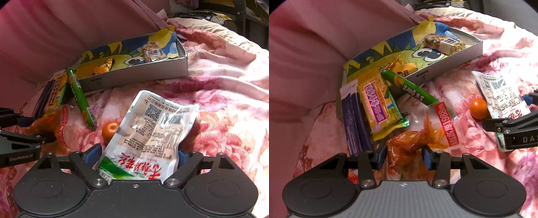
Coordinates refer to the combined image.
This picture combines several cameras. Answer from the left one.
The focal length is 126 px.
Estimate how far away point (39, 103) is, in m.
0.223
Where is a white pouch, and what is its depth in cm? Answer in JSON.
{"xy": [151, 130], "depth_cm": 14.5}
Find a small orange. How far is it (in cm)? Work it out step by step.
Pixel: (110, 130)
Endpoints: (102, 138), (115, 120)
Size in pixels = √((115 - 102)² + (138 - 120)²) = 22 px
Physical size ≈ 2.9 cm
Depth = focal length × physical size / size in pixels = 126 × 2.9 / 22 = 16.6 cm
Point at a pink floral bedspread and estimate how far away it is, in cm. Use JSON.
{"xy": [218, 100], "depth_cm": 17.6}
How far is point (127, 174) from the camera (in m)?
0.117
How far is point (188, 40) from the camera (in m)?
0.303
